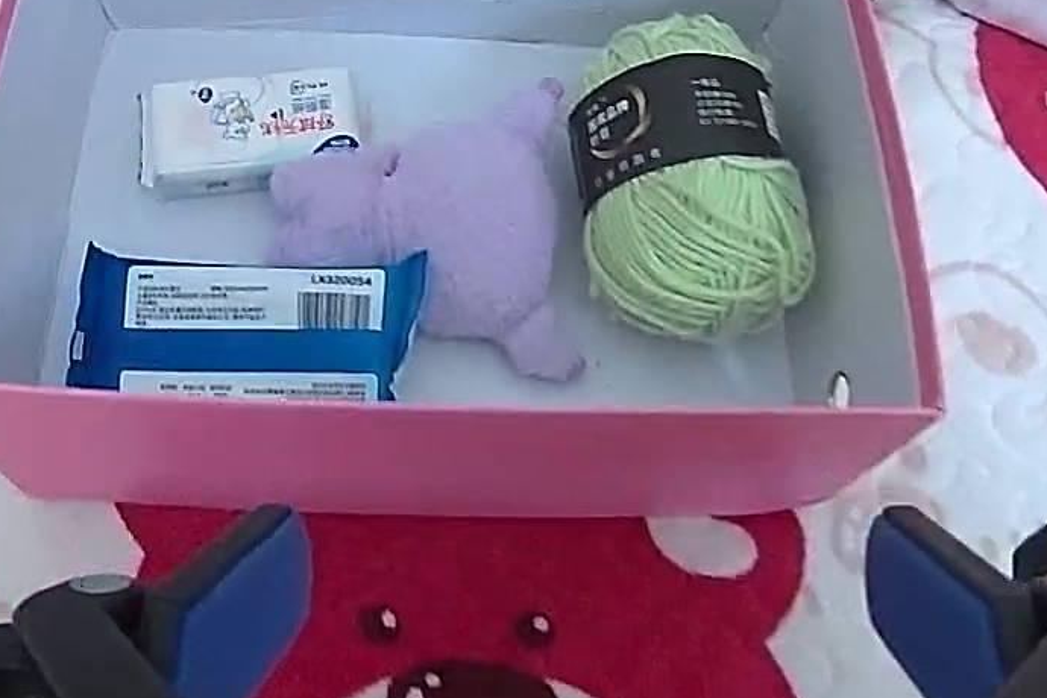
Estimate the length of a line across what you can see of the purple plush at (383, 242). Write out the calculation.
True span ~ 10.0 cm
Opposite edges: (270, 252), (557, 229)
Apparent span = sqrt((557 - 270)**2 + (252 - 229)**2) = 288 px
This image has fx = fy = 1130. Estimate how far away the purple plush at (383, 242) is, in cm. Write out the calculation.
Depth = focal length * true span / apparent span = 1130 * 10.0 / 288 = 39.2 cm
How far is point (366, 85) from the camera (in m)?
0.44
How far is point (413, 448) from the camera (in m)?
0.30
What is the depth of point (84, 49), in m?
0.41
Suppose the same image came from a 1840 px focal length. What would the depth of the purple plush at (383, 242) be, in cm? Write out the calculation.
Depth = focal length * true span / apparent span = 1840 * 10.0 / 288 = 63.9 cm
